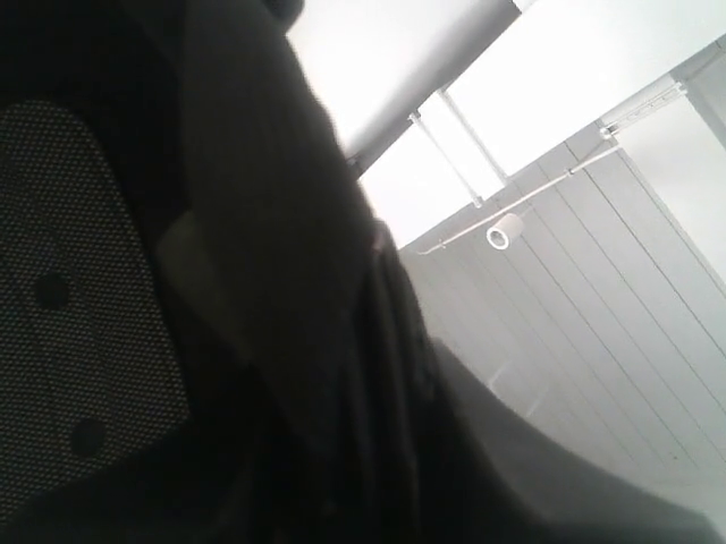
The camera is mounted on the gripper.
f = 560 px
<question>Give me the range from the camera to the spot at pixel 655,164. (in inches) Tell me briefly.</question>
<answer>Measured from the camera, the spot at pixel 655,164 is 108.0 inches away.</answer>
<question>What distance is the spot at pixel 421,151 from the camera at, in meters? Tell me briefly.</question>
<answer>The camera sees the spot at pixel 421,151 at a depth of 3.531 meters.</answer>
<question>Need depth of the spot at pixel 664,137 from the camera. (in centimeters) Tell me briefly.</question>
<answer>In camera coordinates, the spot at pixel 664,137 has a depth of 263.5 centimeters.</answer>
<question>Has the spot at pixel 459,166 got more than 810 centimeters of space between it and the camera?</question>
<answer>no</answer>
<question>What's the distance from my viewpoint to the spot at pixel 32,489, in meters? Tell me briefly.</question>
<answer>Looking through the camera, the spot at pixel 32,489 is about 0.159 meters away.</answer>
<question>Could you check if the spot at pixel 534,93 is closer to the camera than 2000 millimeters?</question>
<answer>no</answer>
